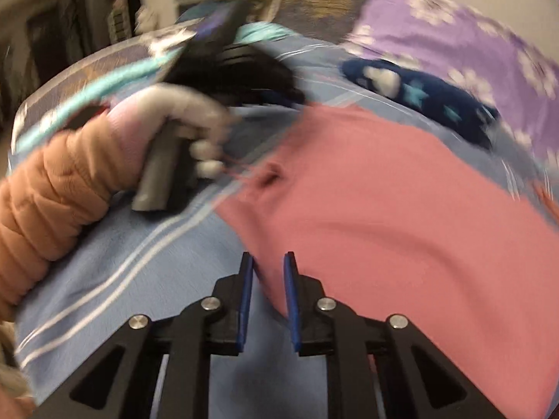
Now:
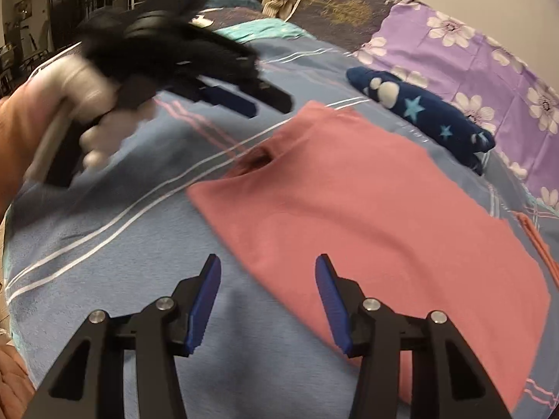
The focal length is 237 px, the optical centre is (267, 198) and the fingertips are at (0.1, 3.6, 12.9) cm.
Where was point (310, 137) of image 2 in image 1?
[320, 141]
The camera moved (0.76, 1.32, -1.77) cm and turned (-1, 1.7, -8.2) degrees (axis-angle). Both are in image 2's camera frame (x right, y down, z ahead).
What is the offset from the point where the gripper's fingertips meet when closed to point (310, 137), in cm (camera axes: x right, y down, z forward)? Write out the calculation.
Same point in image 1: (320, 141)
Lens distortion: small
Without the rotation = (320, 141) rotated by (1, -1.7, 8.2) degrees = (321, 145)
Parallax in x = 321 - 310 = 11 px
Pixels from centre = 321 - 267 = 54 px
Depth = (focal length · move right - pixels from centre · move ahead) / parallax = (237 · 0.76 - 54 · (-1.77)) / 11 = (180.12 - (-95.58)) / 11 = 275.7 / 11 = 25.1 cm
Right of the camera ≈ 4.8 cm
Down from the camera ≈ -6.7 cm
From the fingertips = (right, down, depth) - fingertips = (4.8, -6.7, 25.1) - (0.1, 3.6, 12.9) = (4.7, -10.3, 12.2) cm
Between the fingers? no
